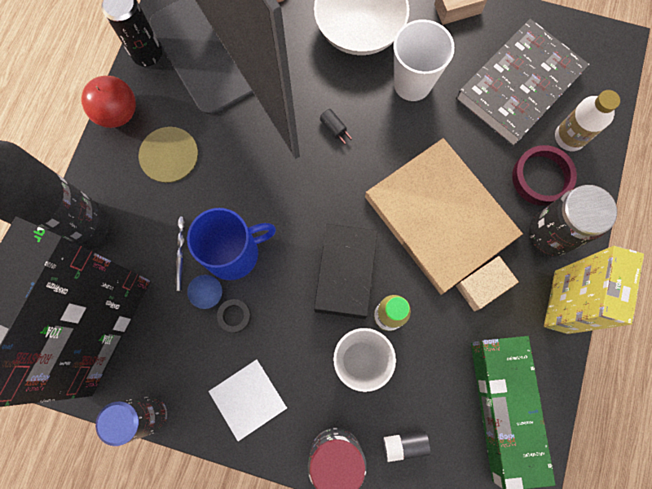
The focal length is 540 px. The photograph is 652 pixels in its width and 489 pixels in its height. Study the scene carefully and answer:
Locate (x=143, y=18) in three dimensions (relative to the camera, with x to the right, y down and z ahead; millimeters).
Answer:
(-281, -349, 836)

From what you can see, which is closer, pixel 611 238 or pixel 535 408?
pixel 535 408

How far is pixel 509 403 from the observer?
2.432 ft

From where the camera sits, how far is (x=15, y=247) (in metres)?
0.556

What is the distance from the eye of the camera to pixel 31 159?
0.649 metres

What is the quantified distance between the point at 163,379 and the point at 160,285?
0.467 ft

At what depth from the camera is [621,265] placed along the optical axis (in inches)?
26.23

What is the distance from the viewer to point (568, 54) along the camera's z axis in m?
0.899

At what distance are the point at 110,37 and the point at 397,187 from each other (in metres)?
1.250

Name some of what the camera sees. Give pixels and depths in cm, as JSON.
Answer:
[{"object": "box", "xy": [442, 215], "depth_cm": 83.9}, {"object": "cup", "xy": [364, 359], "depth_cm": 81.4}]

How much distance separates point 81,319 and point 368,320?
0.403 m

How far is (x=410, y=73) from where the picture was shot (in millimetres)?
815

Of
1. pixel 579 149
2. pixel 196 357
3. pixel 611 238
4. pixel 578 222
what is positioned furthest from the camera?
pixel 611 238

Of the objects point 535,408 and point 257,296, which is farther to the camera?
point 257,296

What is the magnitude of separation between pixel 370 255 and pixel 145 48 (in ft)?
1.627

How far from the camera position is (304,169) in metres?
0.886

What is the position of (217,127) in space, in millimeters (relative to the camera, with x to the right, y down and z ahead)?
(-181, -195, 902)

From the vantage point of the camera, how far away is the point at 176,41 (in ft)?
3.042
